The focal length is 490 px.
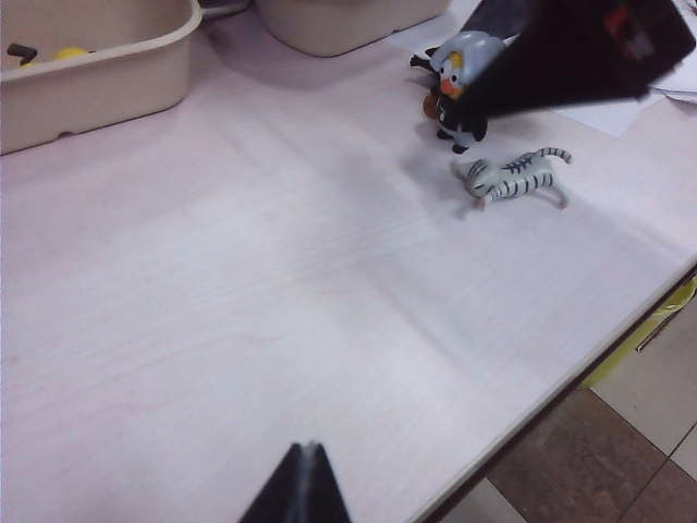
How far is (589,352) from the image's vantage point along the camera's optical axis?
0.665 ft

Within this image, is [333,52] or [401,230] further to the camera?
[333,52]

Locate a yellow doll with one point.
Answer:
(71, 52)

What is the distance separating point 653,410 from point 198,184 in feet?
3.346

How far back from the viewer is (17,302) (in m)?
0.203

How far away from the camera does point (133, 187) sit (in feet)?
0.823

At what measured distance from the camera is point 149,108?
28.6cm

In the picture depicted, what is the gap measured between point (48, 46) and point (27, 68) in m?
0.098

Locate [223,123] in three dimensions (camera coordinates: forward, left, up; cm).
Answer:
(29.1, 7.9, 8.2)

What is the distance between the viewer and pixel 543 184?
259 millimetres

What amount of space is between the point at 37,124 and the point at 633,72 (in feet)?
0.890

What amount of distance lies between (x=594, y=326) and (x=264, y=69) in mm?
257

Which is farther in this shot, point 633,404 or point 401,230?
point 633,404

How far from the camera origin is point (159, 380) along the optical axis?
18.4cm

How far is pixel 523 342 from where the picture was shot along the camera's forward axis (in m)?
0.204

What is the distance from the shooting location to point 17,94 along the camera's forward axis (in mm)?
231

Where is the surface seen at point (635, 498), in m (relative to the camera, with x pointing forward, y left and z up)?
(0.856, -0.480, -0.407)

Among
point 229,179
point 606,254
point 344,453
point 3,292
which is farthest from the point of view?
point 229,179
